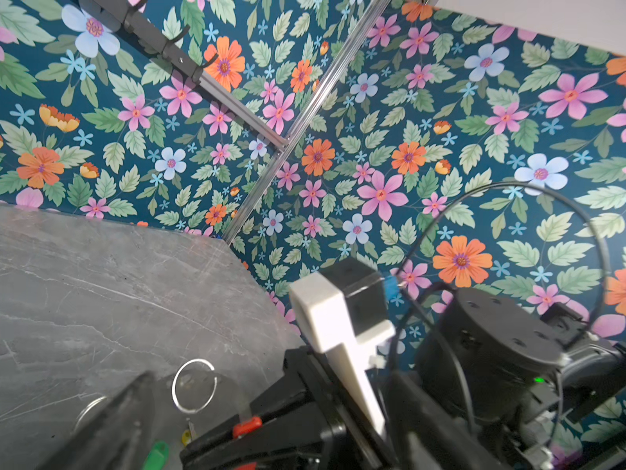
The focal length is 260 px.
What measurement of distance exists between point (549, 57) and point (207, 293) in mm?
945

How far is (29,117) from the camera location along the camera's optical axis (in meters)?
0.400

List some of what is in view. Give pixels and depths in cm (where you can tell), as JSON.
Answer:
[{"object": "green-tagged key", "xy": [156, 454], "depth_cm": 29.7}, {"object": "brass key", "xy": [185, 437]}]

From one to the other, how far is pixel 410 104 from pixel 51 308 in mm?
925

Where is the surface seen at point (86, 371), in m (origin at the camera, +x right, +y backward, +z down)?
(-0.309, -0.314, 0.175)

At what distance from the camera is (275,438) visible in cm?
14.2

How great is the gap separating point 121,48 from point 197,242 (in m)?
0.497

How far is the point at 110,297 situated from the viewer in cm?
42.5

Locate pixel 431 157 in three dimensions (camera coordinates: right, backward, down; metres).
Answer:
(0.310, -0.765, -0.195)

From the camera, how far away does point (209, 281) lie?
679 millimetres

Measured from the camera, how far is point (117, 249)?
0.528 metres

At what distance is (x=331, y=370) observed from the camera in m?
0.180

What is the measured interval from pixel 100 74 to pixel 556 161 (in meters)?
0.961

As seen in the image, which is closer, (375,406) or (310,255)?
(375,406)

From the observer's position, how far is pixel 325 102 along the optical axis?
3.010 feet

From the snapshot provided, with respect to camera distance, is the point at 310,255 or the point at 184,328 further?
the point at 310,255

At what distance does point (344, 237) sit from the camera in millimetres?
842
